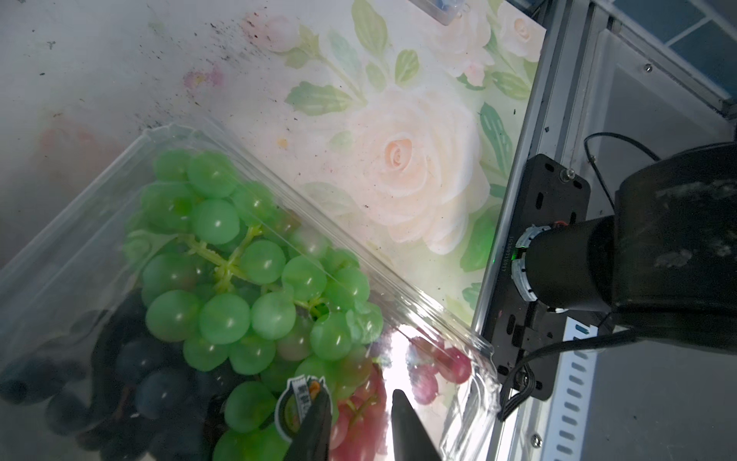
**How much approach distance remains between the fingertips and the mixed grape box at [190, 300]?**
about 0.8 in

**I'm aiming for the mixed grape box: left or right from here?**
left

